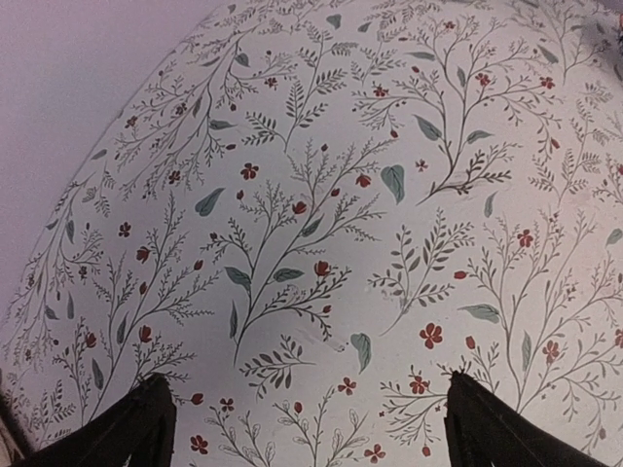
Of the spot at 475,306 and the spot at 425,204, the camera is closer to the spot at 475,306.
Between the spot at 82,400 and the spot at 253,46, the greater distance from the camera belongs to the spot at 253,46.
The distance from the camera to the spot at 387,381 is 20.8 centimetres.
